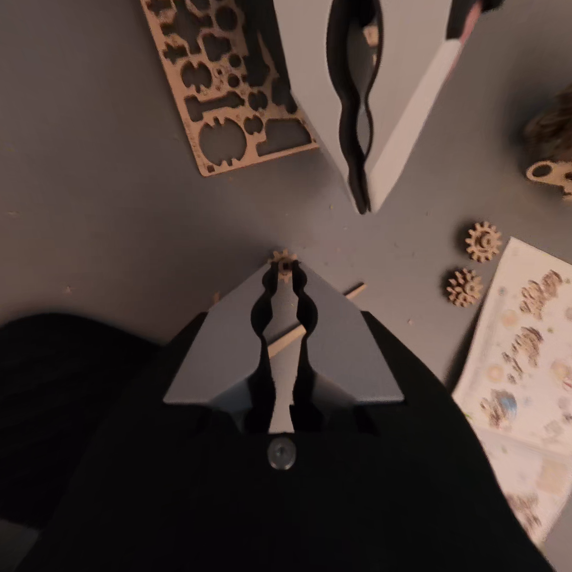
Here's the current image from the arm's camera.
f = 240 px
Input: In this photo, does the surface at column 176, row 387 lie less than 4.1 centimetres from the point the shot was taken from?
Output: no
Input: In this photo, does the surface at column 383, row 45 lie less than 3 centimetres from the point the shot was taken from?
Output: no
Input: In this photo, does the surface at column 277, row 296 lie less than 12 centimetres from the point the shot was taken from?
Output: no
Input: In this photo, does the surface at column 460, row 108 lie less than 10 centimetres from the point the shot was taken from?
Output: no
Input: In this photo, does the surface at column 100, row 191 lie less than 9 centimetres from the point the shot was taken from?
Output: no
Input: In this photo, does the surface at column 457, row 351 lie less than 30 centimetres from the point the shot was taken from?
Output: yes
